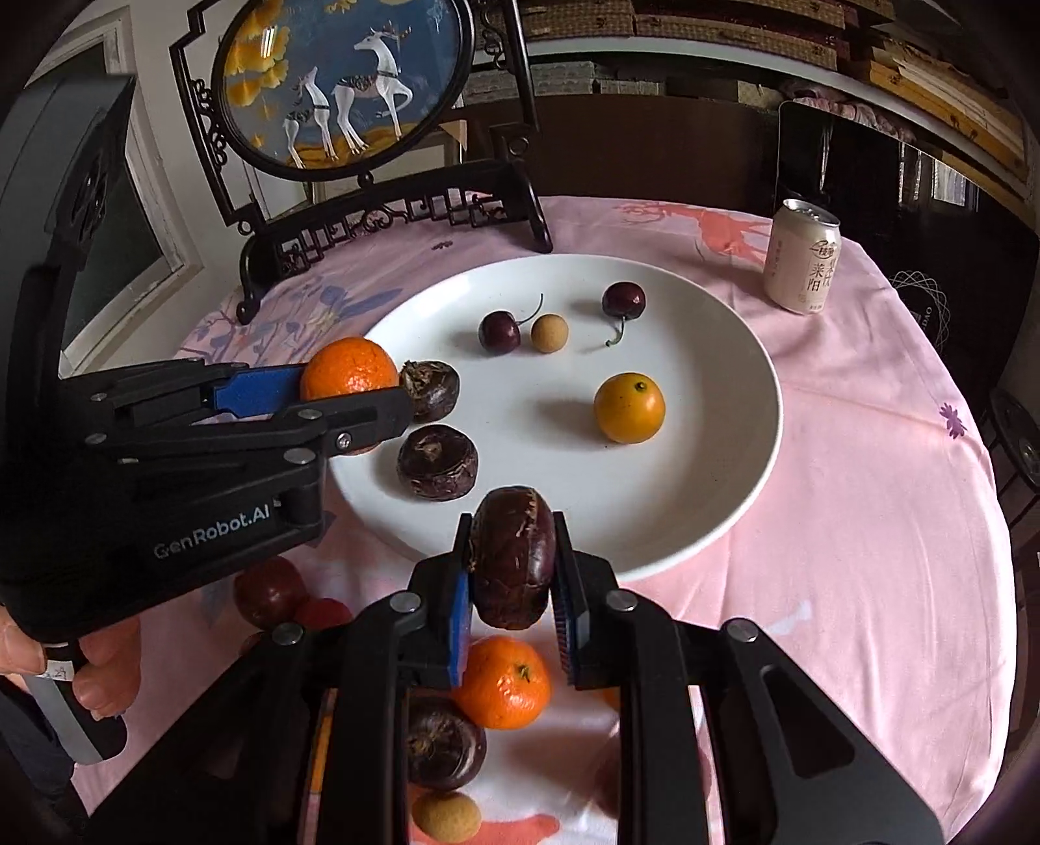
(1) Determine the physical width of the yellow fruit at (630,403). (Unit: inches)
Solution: It's about 1.4 inches across.
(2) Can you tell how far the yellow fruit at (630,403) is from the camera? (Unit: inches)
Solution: 7.2 inches or so.
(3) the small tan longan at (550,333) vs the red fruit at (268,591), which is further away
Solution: The small tan longan sits farther back.
